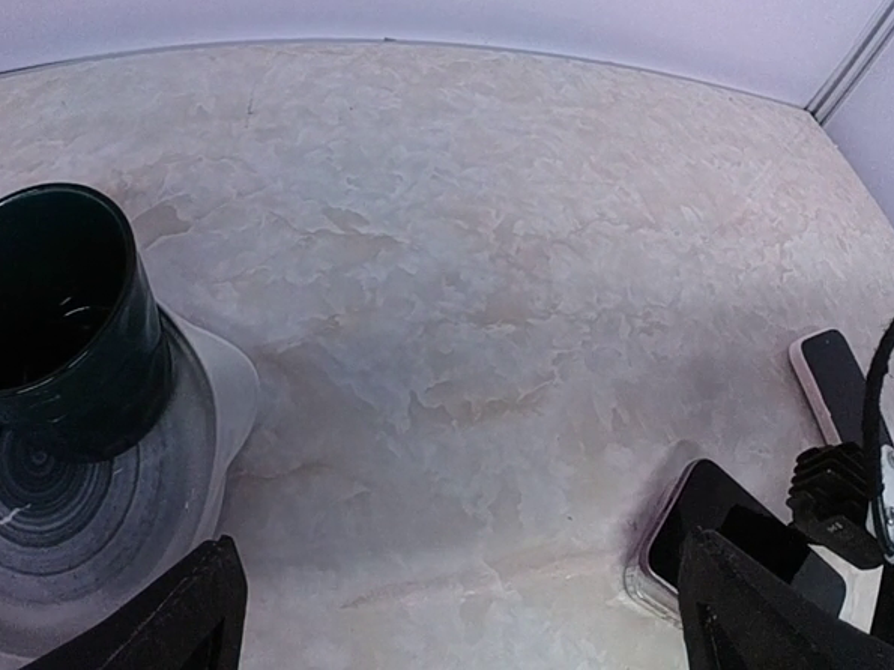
how much do i slide the jaws over and up or down so they're lined up on the dark cup
I need it in centimetres.
=> left 11.1 centimeters; up 1.6 centimeters
Should the end effector go left or right so it's aligned with the phone at (822,358)?
=> right
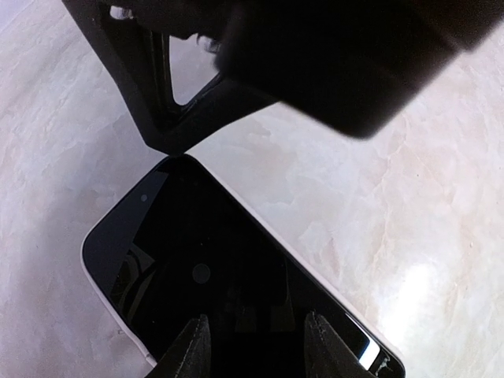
how much do i slide the jaws over and up or down so they're lined up on the black phone
I need it in centimetres.
=> left 3.2 centimeters; up 1.5 centimeters
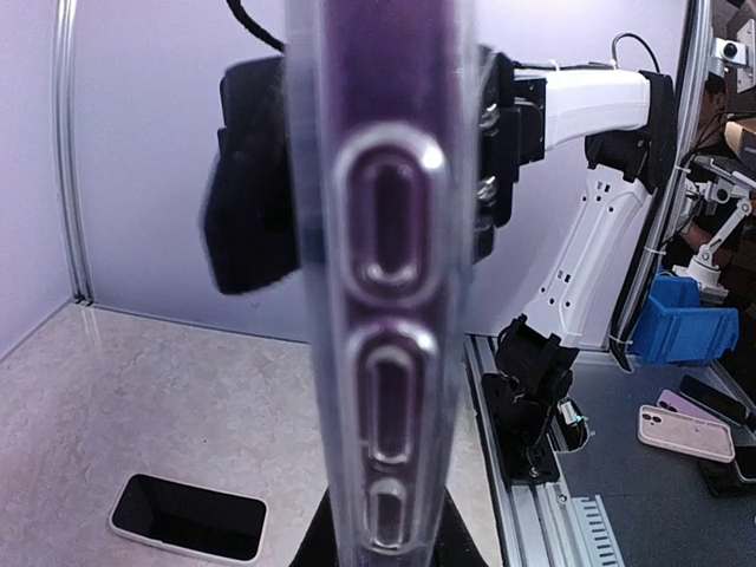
how much do i slide the jaws over and up or down so they're lined up on the phone at (206,525)
I need it in centimetres.
=> left 16.2 centimeters; down 25.7 centimeters
